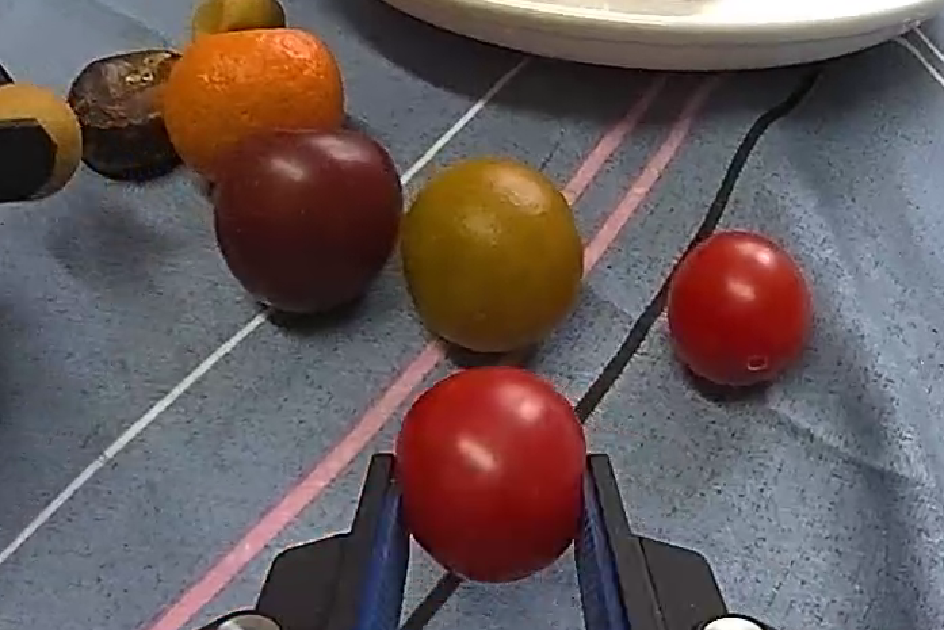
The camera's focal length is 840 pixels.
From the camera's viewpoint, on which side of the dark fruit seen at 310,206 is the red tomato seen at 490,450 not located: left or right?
left
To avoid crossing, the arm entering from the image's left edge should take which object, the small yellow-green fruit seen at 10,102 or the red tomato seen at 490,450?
the small yellow-green fruit
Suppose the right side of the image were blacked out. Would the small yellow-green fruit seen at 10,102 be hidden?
no
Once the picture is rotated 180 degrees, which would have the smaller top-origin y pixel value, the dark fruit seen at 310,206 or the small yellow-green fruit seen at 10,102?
the dark fruit
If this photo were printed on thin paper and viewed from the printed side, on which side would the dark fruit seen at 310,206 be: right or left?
left
